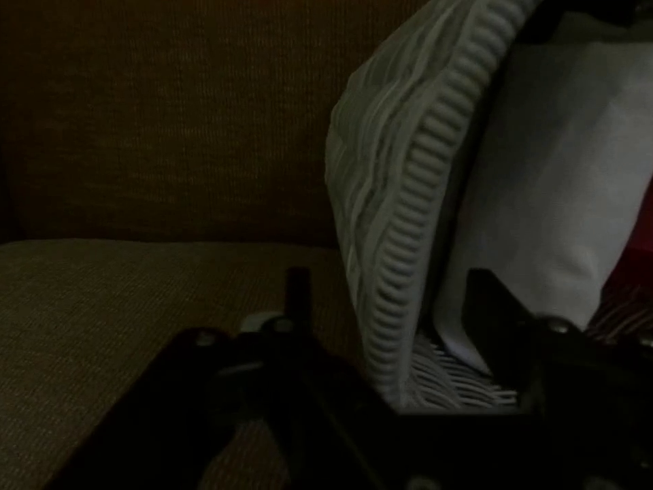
For this photo, is pixel column 122, row 328 or pixel column 191, row 253 closer to the camera?
pixel column 122, row 328
Is it more than 200 mm from the camera to pixel column 73, row 45?
yes
So how far is pixel column 18, row 258 from pixel column 350, row 361, in mm? Just the number.
312
How far is pixel column 350, row 361 from where the picture was taken, in mm? Just the number.
303
How far does the camera sit from pixel column 164, row 183, in mm? Just the number.
483
I'm trying to tell which is farther from the camera, pixel column 18, row 258 or pixel column 113, row 342.
pixel column 18, row 258
Give an estimate of the distance between pixel column 73, row 45 and pixel column 113, row 342. Measure in mm. Just the number.
315
